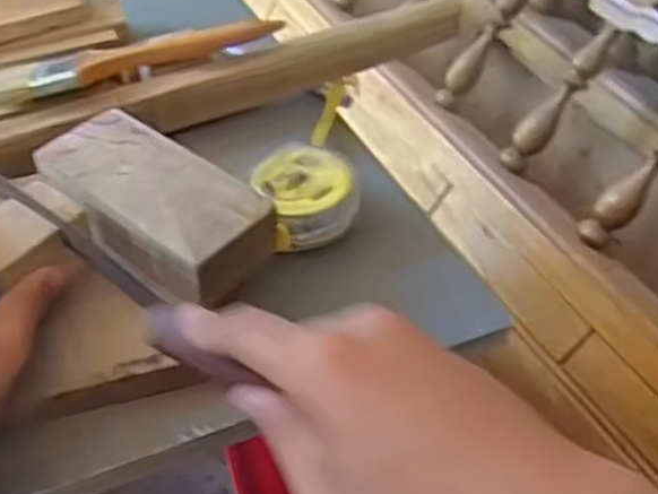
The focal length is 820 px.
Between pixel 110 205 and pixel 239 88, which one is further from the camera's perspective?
pixel 239 88

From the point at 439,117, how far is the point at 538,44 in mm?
133

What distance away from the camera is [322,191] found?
450 millimetres

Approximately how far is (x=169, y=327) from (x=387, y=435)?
117 millimetres

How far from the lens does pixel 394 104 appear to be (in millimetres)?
881

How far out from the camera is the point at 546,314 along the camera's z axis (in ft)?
2.412

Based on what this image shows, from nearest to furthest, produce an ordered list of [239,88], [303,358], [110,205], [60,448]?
[303,358] → [60,448] → [110,205] → [239,88]

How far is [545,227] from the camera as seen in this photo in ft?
2.452

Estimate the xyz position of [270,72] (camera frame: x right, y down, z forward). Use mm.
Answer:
(-39, -110, 540)

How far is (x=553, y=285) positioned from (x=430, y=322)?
0.322 m

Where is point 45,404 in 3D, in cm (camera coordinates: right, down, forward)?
(-13.4, 7.4, 36.9)

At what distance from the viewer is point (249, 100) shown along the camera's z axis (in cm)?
54.2

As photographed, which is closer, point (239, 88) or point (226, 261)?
point (226, 261)

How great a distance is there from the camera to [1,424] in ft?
1.176

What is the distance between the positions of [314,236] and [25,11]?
0.262 m

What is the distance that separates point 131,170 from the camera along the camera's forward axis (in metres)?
0.424

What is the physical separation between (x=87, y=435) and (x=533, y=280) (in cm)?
47.4

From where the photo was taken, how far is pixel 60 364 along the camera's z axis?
1.244 ft

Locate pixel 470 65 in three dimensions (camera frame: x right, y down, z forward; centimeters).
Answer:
(13.0, -17.2, 85.5)

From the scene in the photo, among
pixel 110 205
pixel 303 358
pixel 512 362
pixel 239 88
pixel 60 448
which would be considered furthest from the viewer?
pixel 512 362

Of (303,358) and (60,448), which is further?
(60,448)

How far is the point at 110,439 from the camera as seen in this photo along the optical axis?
373mm

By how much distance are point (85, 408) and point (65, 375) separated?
0.061ft
